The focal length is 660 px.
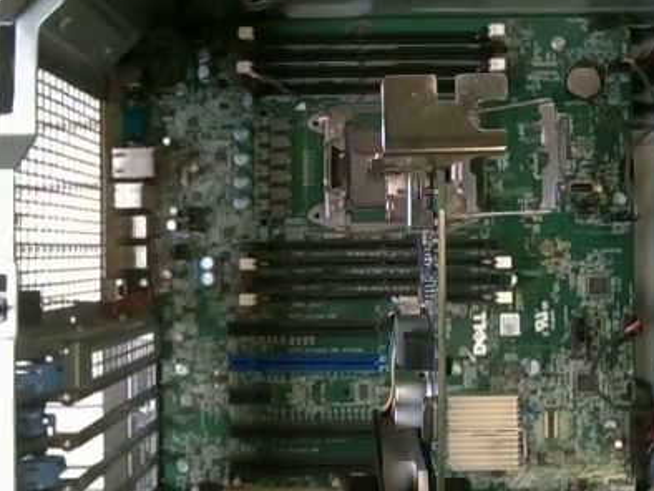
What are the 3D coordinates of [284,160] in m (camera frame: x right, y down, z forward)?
(-0.025, -0.051, 0.393)

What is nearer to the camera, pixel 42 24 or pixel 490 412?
pixel 42 24

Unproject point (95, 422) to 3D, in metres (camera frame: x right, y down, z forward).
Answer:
(-0.110, 0.085, 0.317)

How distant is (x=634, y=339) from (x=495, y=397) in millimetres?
93

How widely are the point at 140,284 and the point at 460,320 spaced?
19.2cm

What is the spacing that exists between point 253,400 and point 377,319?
0.295 feet

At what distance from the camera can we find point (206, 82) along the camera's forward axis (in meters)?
0.403

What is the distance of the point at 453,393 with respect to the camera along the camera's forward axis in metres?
0.390

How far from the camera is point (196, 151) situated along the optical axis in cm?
40.2

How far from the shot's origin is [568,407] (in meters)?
0.383

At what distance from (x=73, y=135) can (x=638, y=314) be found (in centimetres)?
33.2

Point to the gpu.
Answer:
(437, 322)

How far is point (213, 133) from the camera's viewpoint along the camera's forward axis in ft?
1.318

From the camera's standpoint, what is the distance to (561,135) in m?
0.387

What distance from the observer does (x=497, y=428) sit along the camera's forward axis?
38.2 cm

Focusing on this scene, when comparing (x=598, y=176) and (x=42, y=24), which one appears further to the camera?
(x=598, y=176)

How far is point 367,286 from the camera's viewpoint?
0.391 m
